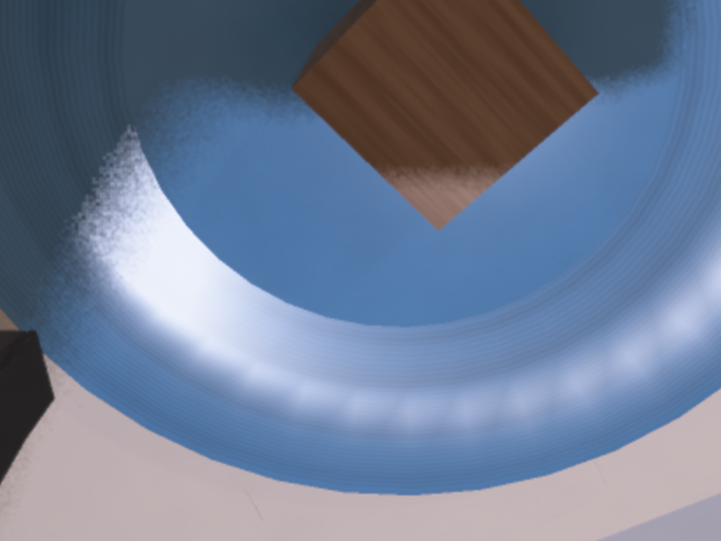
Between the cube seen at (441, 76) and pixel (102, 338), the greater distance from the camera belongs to pixel (102, 338).
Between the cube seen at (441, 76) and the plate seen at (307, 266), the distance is 0.093 metres.
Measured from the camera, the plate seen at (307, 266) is 0.230 metres away.
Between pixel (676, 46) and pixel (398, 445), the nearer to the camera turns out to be pixel (676, 46).
